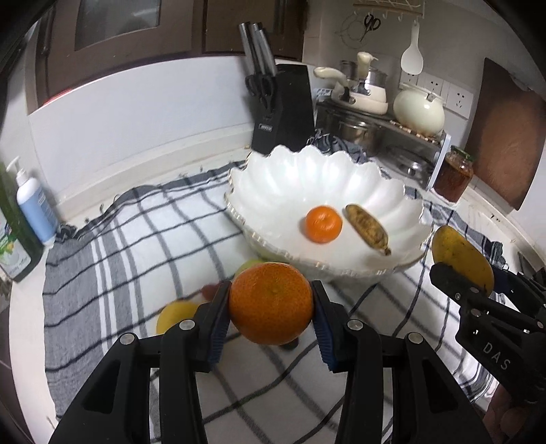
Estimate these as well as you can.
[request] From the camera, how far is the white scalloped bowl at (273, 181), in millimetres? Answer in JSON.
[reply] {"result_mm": 343}
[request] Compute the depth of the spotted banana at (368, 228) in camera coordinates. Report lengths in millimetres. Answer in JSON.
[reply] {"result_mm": 268}
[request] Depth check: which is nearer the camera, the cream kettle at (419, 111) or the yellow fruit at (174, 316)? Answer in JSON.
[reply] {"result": "yellow fruit"}
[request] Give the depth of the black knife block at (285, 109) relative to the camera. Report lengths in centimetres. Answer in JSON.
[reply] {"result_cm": 40.6}
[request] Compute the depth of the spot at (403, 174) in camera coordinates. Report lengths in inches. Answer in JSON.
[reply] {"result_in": 19.9}
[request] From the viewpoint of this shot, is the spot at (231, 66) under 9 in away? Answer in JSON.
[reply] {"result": false}
